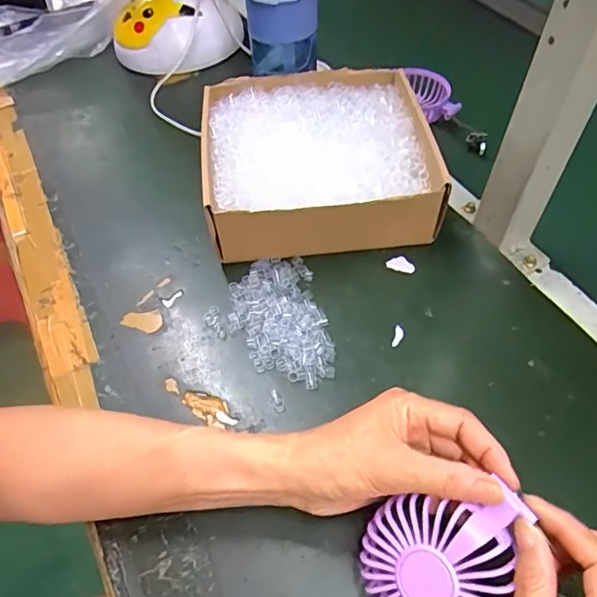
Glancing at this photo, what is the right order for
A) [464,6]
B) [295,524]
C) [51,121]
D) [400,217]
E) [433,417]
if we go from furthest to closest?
1. [464,6]
2. [51,121]
3. [400,217]
4. [295,524]
5. [433,417]

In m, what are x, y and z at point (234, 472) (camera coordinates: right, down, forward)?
(-0.038, 0.103, 0.311)

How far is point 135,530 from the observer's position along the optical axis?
34.9 centimetres

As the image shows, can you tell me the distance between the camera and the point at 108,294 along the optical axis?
470 millimetres

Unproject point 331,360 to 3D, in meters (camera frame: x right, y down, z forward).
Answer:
(0.026, 0.049, 0.420)

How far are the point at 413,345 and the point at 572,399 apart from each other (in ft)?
0.403

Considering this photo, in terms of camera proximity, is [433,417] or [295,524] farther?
[295,524]

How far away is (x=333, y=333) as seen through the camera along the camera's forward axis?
436mm

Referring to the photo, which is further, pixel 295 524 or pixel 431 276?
pixel 431 276

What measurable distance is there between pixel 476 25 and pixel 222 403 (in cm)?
132.1

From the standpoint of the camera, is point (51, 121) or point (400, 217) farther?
point (51, 121)

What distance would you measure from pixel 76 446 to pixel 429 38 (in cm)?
139.1

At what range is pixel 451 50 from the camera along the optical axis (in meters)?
1.386

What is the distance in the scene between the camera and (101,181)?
573 mm

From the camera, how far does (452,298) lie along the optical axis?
0.457m

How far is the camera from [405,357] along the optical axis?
1.396 ft

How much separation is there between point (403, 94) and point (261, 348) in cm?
30.8

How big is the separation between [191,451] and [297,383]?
115 millimetres

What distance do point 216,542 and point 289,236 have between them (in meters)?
0.250

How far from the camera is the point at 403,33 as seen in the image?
1366mm

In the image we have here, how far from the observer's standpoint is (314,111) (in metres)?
0.531

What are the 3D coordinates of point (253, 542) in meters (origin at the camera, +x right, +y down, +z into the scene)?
(-0.029, 0.159, 0.344)

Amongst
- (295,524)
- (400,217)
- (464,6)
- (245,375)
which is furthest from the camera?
(464,6)
